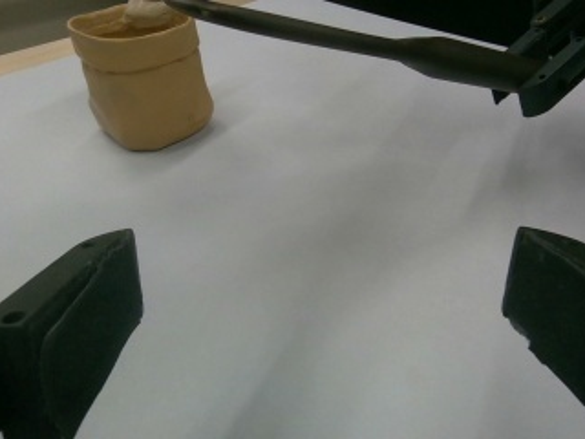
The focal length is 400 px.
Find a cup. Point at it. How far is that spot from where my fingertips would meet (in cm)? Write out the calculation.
Where the fingertips would meet: at (315, 246), depth ≈ 11.4 cm
Cup: at (143, 77), depth ≈ 24.0 cm
Ahead = object depth − fingertip depth = 24.0 − 11.4 = 12.6 cm
Right of the fingertips ≈ -9.4 cm
Down from the fingertips ≈ -9.4 cm
Distance = √(ahead² + right² + down²) = √(12.6² + (-9.4)² + (-9.4)²) = 18.3 cm
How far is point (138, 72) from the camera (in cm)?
23.6
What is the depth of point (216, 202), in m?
0.24
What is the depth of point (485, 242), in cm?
23.4
